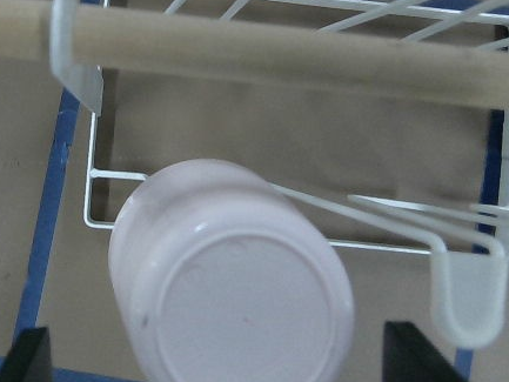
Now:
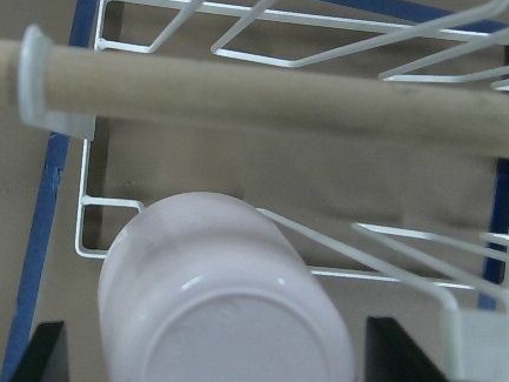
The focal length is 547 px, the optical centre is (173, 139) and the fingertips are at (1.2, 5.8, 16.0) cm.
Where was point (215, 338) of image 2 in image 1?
[225, 275]
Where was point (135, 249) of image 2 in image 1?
[148, 203]
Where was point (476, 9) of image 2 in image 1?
out of view
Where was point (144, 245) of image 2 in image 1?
[156, 199]
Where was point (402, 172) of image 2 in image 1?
[396, 146]
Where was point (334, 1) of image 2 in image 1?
out of view
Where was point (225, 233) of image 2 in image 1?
[231, 186]
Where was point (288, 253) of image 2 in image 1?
[290, 202]
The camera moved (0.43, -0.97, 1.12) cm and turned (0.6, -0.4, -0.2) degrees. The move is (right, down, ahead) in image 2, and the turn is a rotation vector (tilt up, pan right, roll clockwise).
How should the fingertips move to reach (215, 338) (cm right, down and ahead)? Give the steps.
Same point in image 1: (225, 275)
Lens distortion: small
Corrected for the turn = (225, 275) rotated by (-0.6, 0.4, 0.2) degrees = (229, 281)
Disparity in y = 281 - 338 = -57 px
Pixels from centre = 281 - 139 = 142 px
Depth = (focal length · move down - pixels from centre · move ahead) / disparity = (547 · (-0.97) - 142 · 1.12) / (-57) = (-530.59 - 159.04) / (-57) = -689.63 / (-57) = 12.1 cm
Right of the camera = (x - centre x) · depth / focal length = (215 - 173) · 12.1 / 547 = 0.9 cm
Down from the camera = (y - centre y) · depth / focal length = (338 - 139) · 12.1 / 547 = 4.4 cm
Offset = (right, down, depth) - fingertips = (0.9, 4.4, 12.1) - (1.2, 5.8, 16.0) = (-0.3, -1.4, -3.9) cm
Between the fingers? maybe
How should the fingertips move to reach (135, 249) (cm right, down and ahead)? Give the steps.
Same point in image 1: (148, 203)
Lens distortion: small
Corrected for the turn = (148, 203) rotated by (-0.6, 0.4, 0.2) degrees = (152, 209)
Disparity in y = 209 - 249 = -40 px
Pixels from centre = 209 - 139 = 70 px
Depth = (focal length · move down - pixels from centre · move ahead) / disparity = (547 · (-0.97) - 70 · 1.12) / (-40) = (-530.59 - 78.4) / (-40) = -608.99 / (-40) = 15.2 cm
Right of the camera = (x - centre x) · depth / focal length = (135 - 173) · 15.2 / 547 = -1.1 cm
Down from the camera = (y - centre y) · depth / focal length = (249 - 139) · 15.2 / 547 = 3.1 cm
Offset = (right, down, depth) - fingertips = (-1.1, 3.1, 15.2) - (1.2, 5.8, 16.0) = (-2.3, -2.7, -0.8) cm
Between the fingers? no
